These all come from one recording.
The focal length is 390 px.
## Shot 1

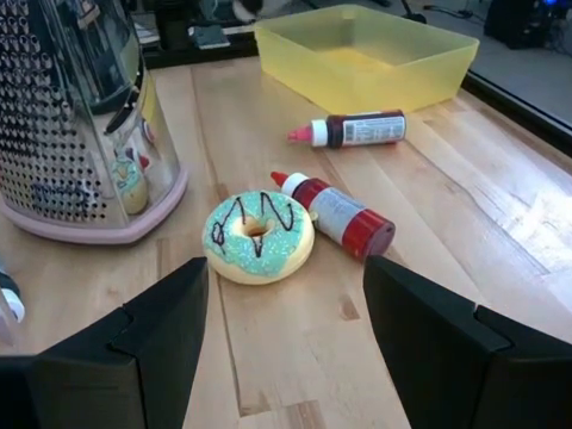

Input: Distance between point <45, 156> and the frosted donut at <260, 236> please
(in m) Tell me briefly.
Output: approx 0.159 meters
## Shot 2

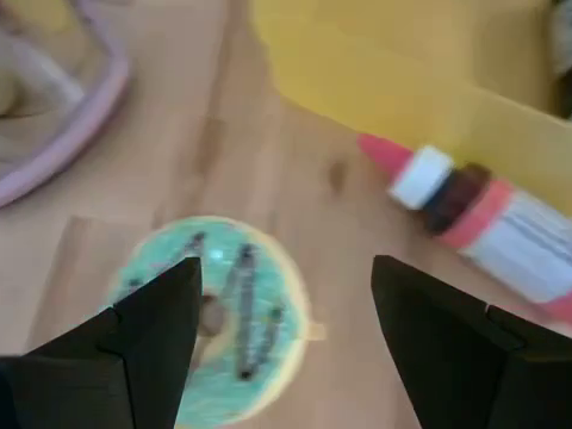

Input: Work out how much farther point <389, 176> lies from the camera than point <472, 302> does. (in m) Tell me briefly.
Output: Around 0.116 meters deeper.
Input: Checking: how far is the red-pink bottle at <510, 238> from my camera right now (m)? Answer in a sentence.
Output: It's about 0.160 meters away.
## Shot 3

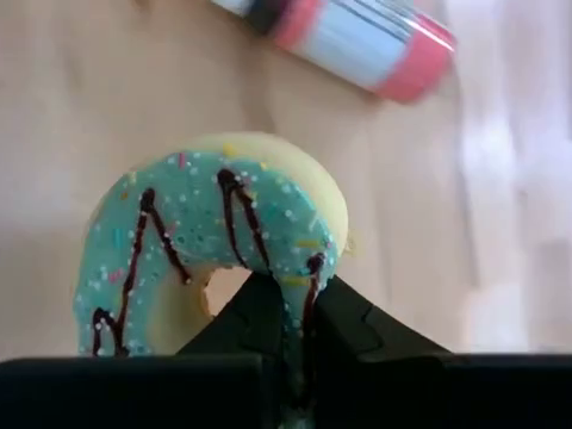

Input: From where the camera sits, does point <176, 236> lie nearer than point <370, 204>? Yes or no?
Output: Yes.
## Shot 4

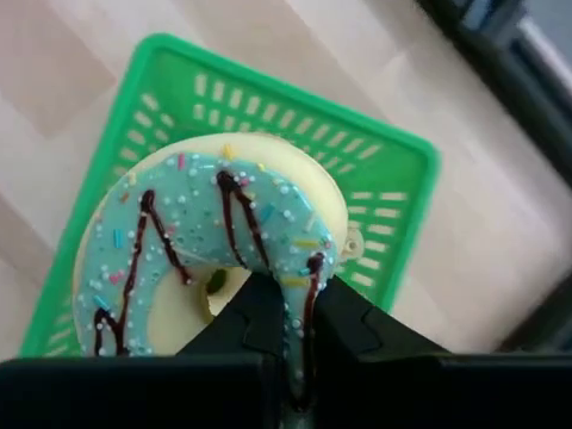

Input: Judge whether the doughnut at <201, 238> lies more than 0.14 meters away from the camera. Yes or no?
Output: No.
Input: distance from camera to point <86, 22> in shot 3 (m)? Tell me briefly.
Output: Roughly 0.138 meters from the viewpoint.
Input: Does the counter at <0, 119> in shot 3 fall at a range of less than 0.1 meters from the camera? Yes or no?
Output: No.
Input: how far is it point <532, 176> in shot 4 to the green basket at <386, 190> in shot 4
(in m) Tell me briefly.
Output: Close to 0.116 meters.
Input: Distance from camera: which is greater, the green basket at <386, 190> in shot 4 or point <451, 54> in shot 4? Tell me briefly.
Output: Point <451, 54> in shot 4.
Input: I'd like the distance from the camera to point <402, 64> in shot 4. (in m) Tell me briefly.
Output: Maybe 0.200 meters.
